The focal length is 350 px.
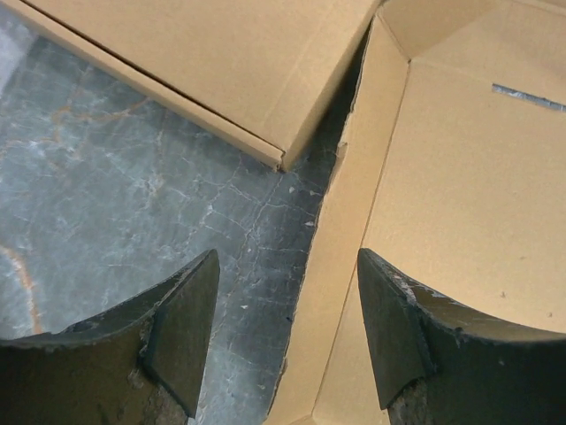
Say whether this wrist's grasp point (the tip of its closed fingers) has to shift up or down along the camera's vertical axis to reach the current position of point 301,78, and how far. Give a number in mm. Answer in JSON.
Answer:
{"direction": "up", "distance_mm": 86}

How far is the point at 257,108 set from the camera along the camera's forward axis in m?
0.172

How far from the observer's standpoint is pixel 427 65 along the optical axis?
23.7cm

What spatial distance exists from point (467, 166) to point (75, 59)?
0.910ft

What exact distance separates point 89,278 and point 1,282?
2.33 inches

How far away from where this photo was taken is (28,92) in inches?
9.01

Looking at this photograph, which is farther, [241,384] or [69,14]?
[241,384]

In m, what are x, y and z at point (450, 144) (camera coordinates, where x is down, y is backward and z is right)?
(-0.047, -0.239, 0.113)

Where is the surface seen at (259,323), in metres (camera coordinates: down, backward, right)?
(0.077, -0.238, -0.020)

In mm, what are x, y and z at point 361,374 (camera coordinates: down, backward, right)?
(114, -241, 51)

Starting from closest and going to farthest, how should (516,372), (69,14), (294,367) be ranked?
(516,372), (69,14), (294,367)

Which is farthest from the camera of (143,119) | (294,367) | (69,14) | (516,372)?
(143,119)

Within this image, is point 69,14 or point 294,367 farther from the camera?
point 294,367

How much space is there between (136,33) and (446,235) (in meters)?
0.224

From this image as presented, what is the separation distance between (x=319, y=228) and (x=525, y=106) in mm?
178

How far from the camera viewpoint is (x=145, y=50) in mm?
168

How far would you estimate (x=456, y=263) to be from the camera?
241 mm

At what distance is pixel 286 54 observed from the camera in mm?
172

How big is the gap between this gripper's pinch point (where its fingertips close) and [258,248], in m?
0.090

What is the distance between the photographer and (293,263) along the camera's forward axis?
238 mm

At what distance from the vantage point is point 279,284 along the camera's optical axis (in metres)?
0.238

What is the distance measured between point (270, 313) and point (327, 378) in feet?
0.200

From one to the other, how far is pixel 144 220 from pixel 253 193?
2.99 inches

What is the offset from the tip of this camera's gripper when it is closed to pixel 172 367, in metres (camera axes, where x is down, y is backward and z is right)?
(0.022, 0.058, -0.028)

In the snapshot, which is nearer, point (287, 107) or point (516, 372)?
point (516, 372)

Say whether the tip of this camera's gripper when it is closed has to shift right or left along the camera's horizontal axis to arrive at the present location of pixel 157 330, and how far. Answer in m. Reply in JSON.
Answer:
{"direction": "left", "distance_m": 0.028}

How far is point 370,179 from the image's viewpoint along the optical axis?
23.6 cm
